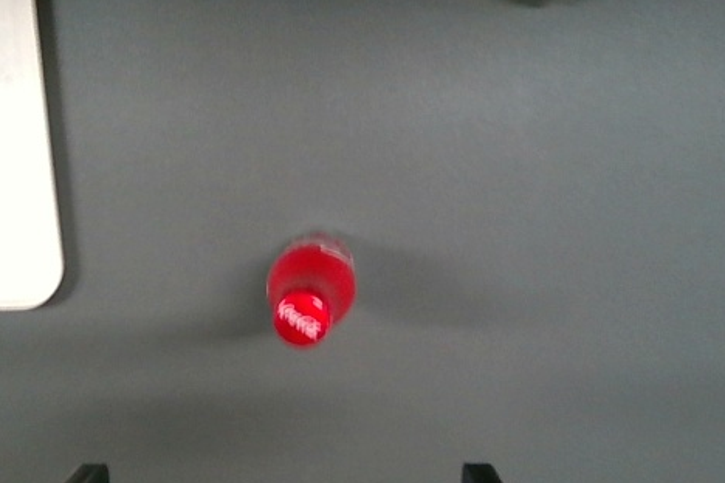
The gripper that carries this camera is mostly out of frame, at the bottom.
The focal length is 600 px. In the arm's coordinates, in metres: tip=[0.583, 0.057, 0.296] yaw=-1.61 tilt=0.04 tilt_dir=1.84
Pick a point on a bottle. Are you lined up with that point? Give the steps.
Bottle: pixel (312, 277)
Going straight down, the gripper lands at: (307, 341)
Gap right in the picture ≈ 0.002 m
Gap up in the picture ≈ 0.027 m
Picture right, in the arm's axes = (cos(yaw), sin(yaw)) = (cos(-1.61), sin(-1.61)) = (-0.039, -0.999)
Picture up, in the arm's axes = (-sin(yaw), cos(yaw)) = (0.999, -0.039)
Move = gap right × picture right + gap up × picture up = 0.002 × (-0.039, -0.999) + 0.027 × (0.999, -0.039) = (0.027, -0.003) m
Target = tip + move = (0.583, 0.057) + (0.027, -0.003) = (0.610, 0.054) m
Length of the move = √(0.027² + (-0.003)²) = 0.027 m
Lined up (within 0.02 m)? 0.027 ≥ 0.02, so no
